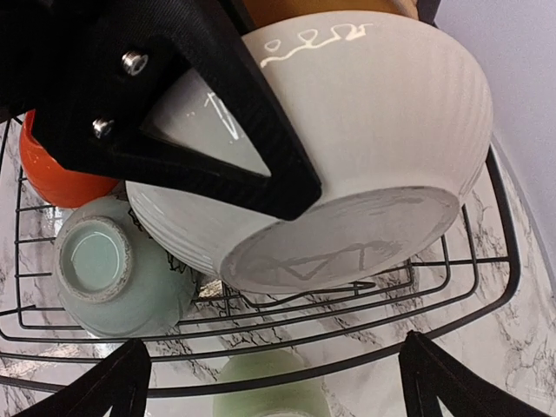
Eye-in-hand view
**Out of the spot at (200, 231) and the spot at (236, 331), which is closer in?**
spot at (200, 231)

**Out of the spot at (148, 174) and the spot at (168, 284), which is closer in?**
spot at (148, 174)

**I'd like the distance from the camera to the spot at (381, 177). In cm, please. Number only.**
9.0

**how far the spot at (433, 194) from the spot at (168, 284)
In cm, please. Number only.**
15.4

**Straight-line distance, the spot at (148, 174) to the spot at (200, 231) (cm)? Number only.**
3.6

**how far away is the spot at (433, 194) from the camera in this shot
In cm, please. Number only.**
10.0

**Give the depth of the spot at (222, 135) relative to the camera. In cm, please. Number only.**
8.3

